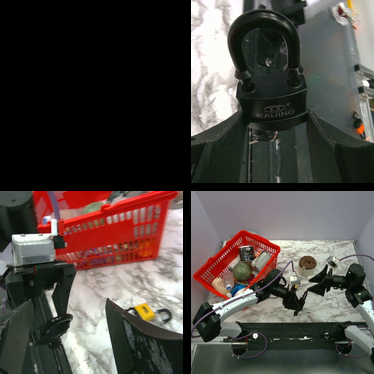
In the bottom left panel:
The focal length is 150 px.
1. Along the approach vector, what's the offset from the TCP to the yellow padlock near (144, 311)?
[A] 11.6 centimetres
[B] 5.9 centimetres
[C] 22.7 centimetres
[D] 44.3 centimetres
[A]
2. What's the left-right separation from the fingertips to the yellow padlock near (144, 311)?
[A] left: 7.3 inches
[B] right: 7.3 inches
[B]
